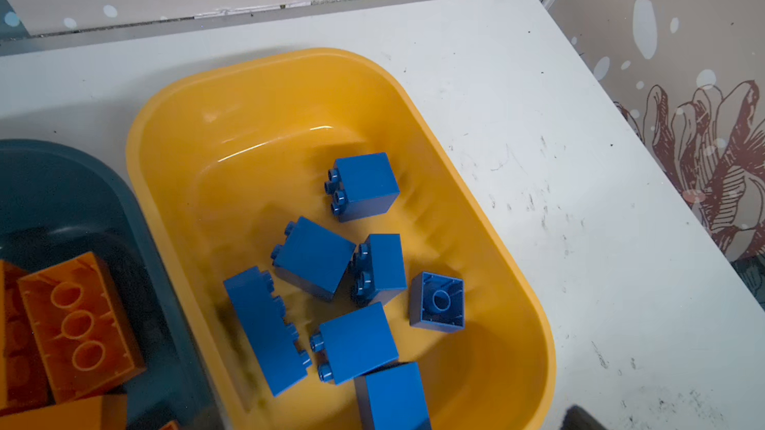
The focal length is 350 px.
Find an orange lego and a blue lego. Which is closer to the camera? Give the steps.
Orange lego: at (87, 344), depth ≈ 17.0 cm
Blue lego: at (310, 260), depth ≈ 20.5 cm
Depths: 17.0 < 20.5
Closer: orange lego
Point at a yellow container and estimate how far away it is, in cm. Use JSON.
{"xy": [238, 138], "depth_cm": 23.8}
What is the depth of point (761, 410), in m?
0.31
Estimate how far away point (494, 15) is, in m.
0.41
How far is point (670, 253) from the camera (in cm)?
34.8
